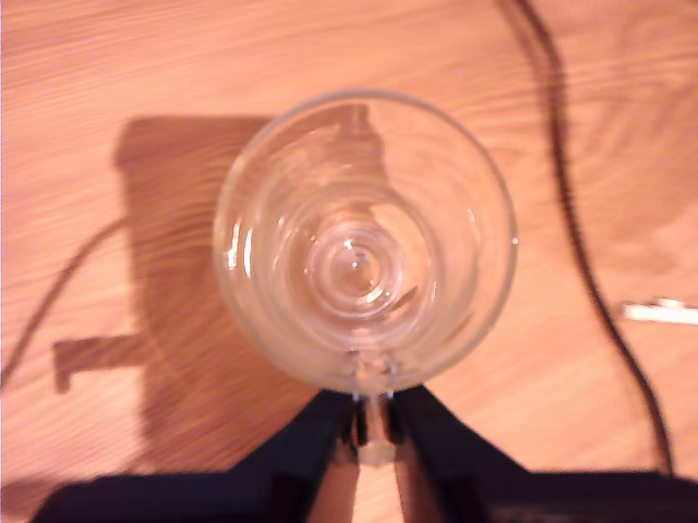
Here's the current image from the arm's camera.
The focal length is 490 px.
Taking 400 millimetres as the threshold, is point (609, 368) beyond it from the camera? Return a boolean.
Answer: false
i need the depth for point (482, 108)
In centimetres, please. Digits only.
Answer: 25.4
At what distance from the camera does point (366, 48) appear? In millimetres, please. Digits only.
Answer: 248
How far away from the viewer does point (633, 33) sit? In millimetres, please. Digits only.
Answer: 277
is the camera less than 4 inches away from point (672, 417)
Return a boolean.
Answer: false
